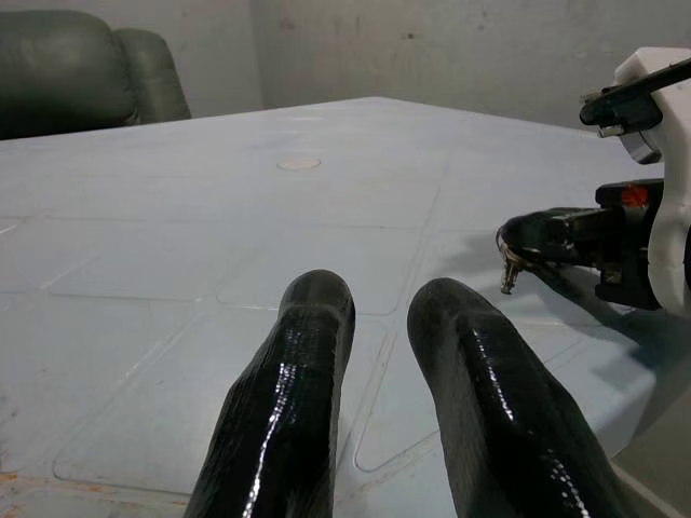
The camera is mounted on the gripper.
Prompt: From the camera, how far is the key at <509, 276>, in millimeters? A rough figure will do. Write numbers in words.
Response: two hundred fifty-four millimetres

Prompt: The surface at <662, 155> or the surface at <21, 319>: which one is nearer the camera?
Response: the surface at <662, 155>

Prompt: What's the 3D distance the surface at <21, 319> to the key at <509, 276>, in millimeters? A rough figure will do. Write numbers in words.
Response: two hundred seventy-six millimetres

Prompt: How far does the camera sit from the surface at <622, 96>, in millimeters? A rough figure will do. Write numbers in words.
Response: one hundred sixty-six millimetres

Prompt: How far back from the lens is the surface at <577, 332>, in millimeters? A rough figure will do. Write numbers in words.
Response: two hundred fifteen millimetres

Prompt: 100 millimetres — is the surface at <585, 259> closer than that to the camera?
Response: no

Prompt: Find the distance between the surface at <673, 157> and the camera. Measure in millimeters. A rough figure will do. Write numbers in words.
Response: one hundred sixty-nine millimetres

